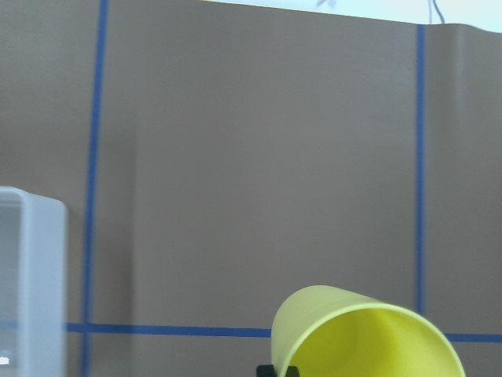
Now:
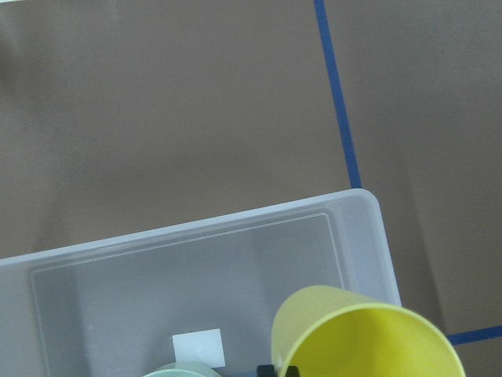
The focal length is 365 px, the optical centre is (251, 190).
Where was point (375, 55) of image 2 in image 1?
[121, 84]
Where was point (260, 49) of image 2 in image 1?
[28, 54]
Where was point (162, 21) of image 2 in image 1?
out of view
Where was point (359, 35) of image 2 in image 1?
[113, 65]
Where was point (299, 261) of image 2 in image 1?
[8, 232]
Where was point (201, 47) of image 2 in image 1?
out of view
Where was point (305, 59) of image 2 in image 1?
[63, 72]
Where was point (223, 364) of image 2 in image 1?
out of view
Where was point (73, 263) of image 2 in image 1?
out of view
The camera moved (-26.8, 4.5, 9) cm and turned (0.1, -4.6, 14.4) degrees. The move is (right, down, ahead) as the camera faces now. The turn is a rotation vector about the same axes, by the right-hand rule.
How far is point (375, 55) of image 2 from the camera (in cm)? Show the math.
In image 1: (121, 84)
Lens distortion: small
With the camera's turn undone = (121, 84) rotated by (-0.1, 4.6, -14.4) degrees = (132, 119)
Disparity in x = 132 - 375 = -243 px
Pixels from centre = 132 - 251 = -119 px
Depth = (focal length · move right - pixels from centre · move ahead) / disparity = (365 · (-26.8) - (-119) · 9) / (-243) = (-9782 - (-1071)) / (-243) = -8711 / (-243) = 35.8 cm
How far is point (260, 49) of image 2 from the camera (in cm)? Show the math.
In image 1: (28, 54)
Lens distortion: small
With the camera's turn undone = (28, 54) rotated by (-0.1, 4.6, -14.4) degrees = (41, 114)
Disparity in x = 41 - 260 = -219 px
Pixels from centre = 41 - 251 = -210 px
Depth = (focal length · move right - pixels from centre · move ahead) / disparity = (365 · (-26.8) - (-210) · 9) / (-219) = (-9782 - (-1890)) / (-219) = -7892 / (-219) = 36.0 cm
